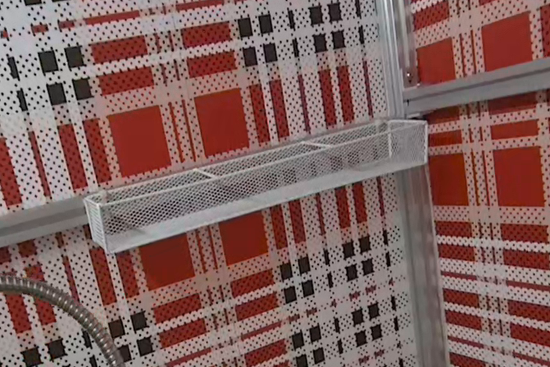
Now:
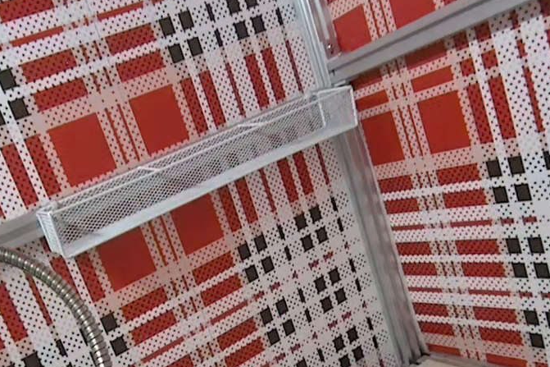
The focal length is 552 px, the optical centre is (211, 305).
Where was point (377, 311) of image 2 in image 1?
[411, 354]
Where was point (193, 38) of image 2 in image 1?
[269, 43]
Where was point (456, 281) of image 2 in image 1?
[502, 341]
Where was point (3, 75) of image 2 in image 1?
[72, 51]
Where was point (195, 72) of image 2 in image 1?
[266, 79]
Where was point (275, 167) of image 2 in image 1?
[333, 192]
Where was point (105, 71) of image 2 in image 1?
[175, 64]
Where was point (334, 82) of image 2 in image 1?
[407, 113]
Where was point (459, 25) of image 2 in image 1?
out of view
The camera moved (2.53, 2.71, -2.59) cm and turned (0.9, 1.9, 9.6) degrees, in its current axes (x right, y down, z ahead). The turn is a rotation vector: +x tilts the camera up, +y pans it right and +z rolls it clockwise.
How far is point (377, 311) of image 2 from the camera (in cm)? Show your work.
In image 1: (411, 354)
Lens distortion: small
Without the rotation = (411, 354) rotated by (-0.9, -1.9, -9.6) degrees = (397, 330)
Shift in x = 397 - 377 = 20 px
Pixels from centre = 397 - 211 = 186 px
Depth = (focal length * move right - pixels from centre * move ahead) / shift = (552 * 2.53 - 186 * (-2.59)) / 20 = (1396.56 - (-481.74)) / 20 = 1878.3 / 20 = 93.9 cm
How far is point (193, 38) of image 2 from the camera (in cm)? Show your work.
In image 1: (269, 43)
Lens distortion: small, but non-square pixels can throw off triangulation
Depth by eye ≈ 75.6 cm
